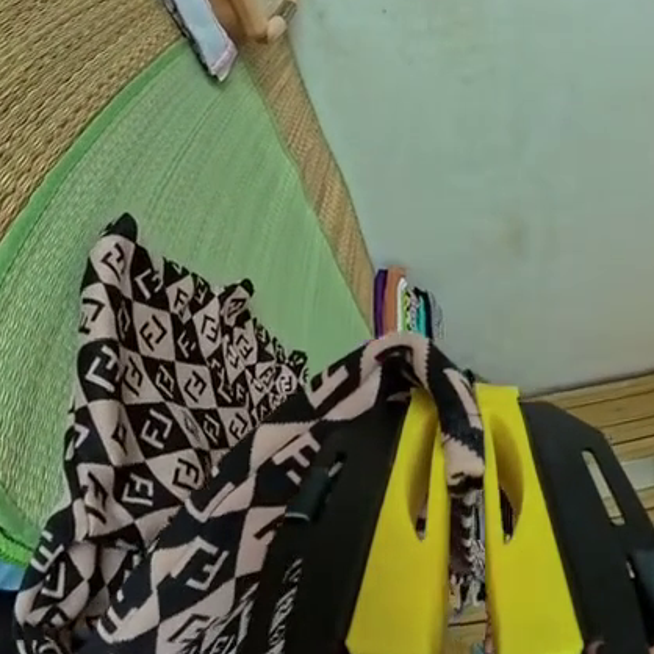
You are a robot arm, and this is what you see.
further back: the spot at (x=343, y=154) or the spot at (x=282, y=127) ... the spot at (x=343, y=154)
nearer the camera, the spot at (x=646, y=147) or the spot at (x=116, y=136) ... the spot at (x=116, y=136)
the spot at (x=315, y=233) depth value ... 104.0 cm
camera-to-spot at (x=371, y=47) distance ... 100.2 cm
sensor-to-spot at (x=623, y=365) distance ... 203.8 cm
